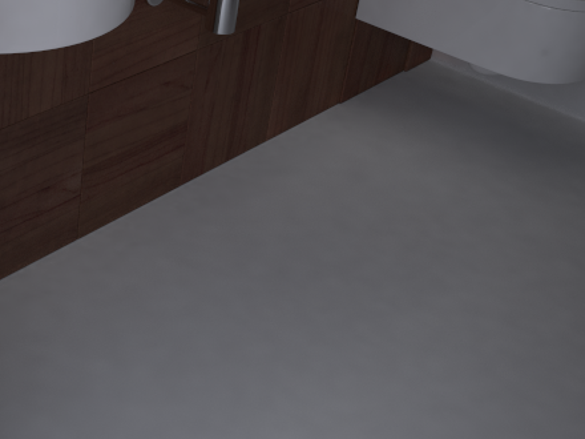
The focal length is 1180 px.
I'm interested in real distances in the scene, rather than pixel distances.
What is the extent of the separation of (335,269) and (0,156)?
0.72 metres

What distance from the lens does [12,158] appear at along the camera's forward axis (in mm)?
2006

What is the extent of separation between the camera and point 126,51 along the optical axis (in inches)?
84.7

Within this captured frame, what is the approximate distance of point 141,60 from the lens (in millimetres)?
2204

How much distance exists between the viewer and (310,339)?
83.9 inches

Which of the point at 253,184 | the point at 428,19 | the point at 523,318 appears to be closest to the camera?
the point at 523,318

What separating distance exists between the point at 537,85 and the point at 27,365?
5.72 feet

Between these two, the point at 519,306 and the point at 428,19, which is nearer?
the point at 519,306

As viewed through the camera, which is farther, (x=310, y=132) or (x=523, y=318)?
(x=310, y=132)

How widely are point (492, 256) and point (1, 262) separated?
3.32 feet

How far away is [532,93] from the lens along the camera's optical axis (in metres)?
3.18

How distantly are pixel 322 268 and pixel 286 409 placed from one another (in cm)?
44

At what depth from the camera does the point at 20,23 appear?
130 centimetres

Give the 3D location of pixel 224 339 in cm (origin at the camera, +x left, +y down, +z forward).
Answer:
(12, 21, 209)

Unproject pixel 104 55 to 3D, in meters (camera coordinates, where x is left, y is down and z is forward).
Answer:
(0.34, -0.29, 2.10)

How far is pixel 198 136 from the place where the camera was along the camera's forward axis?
2.49 meters

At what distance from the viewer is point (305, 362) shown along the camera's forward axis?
2.07 metres

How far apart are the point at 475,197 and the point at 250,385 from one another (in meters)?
0.90

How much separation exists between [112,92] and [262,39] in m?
0.48

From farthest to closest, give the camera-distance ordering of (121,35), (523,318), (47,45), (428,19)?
(428,19) > (523,318) > (121,35) > (47,45)

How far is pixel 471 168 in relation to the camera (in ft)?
9.20

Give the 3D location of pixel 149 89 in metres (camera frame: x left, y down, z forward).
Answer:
(0.28, -0.25, 2.26)

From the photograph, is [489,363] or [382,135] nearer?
[489,363]
